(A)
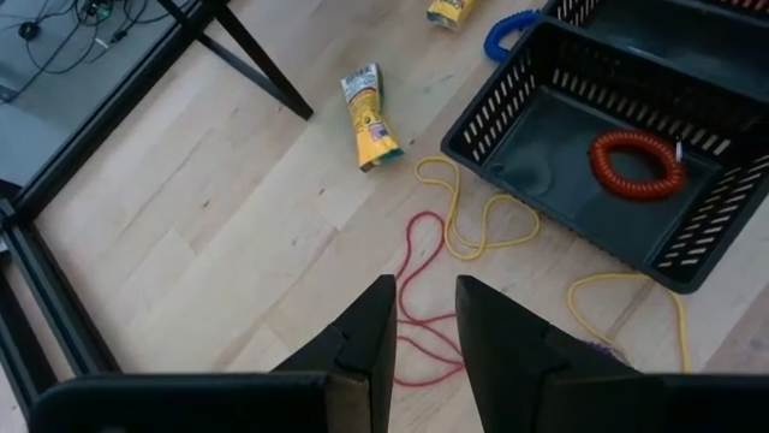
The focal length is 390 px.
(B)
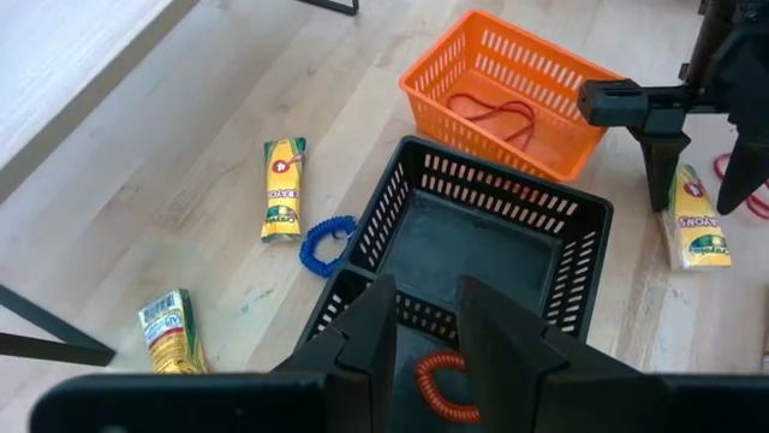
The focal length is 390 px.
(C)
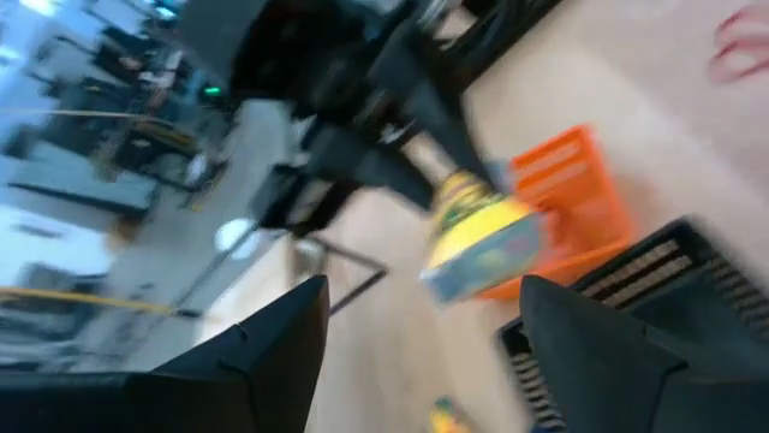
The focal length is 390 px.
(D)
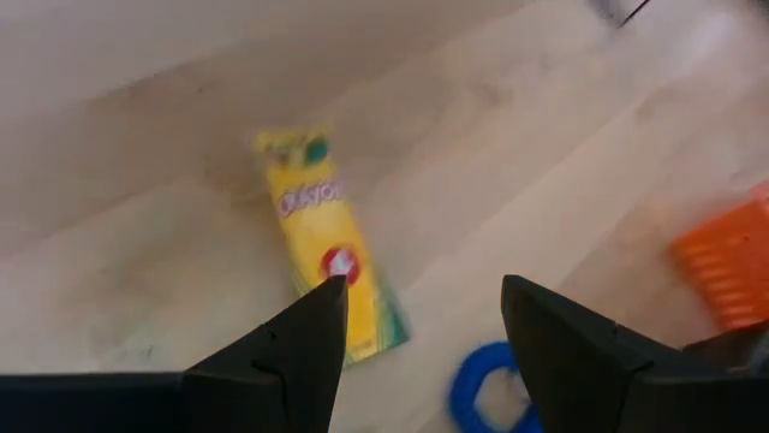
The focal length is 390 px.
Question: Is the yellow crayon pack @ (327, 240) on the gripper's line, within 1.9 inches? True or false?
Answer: True.

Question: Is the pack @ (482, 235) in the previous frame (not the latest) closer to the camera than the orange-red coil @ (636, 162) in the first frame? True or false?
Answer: True.

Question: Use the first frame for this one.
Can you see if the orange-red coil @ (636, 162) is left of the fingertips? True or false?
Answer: False.

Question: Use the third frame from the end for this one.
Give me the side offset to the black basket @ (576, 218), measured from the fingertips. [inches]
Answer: 5.0 to the right

